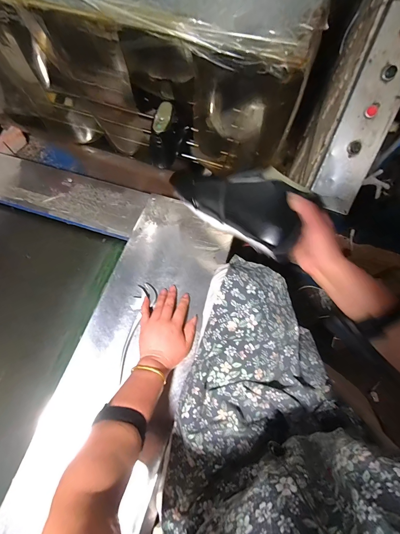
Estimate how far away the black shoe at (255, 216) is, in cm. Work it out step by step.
Edges: (173, 173), (296, 241)
Real span across the view ≈ 24.2 cm
Apparent span = sqrt((296 - 173)^2 + (241 - 173)^2) = 141 px
Focal length ≈ 260 px
Distance = focal length * real span / apparent span = 260 * 24.2 / 141 = 44.6 cm
